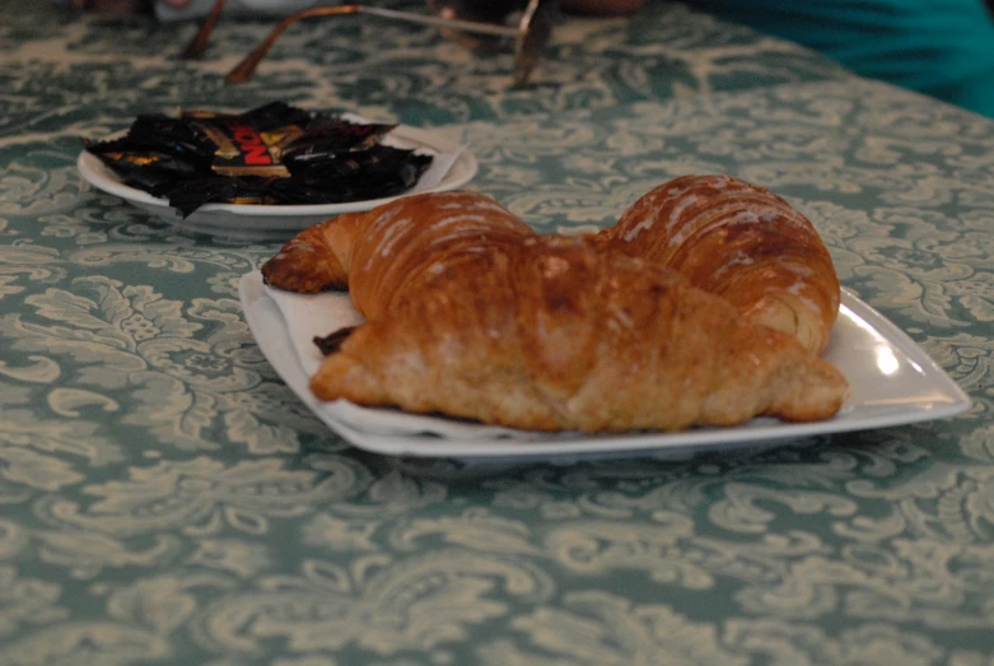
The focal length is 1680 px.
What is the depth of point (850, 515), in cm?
48.7
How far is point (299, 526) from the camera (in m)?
0.472
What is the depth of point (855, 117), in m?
0.921
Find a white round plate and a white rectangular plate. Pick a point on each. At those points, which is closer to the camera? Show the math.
White round plate: at (283, 217), depth ≈ 67.8 cm
White rectangular plate: at (407, 434), depth ≈ 48.5 cm
Comparison: 48.5 < 67.8
Closer to the camera: white rectangular plate
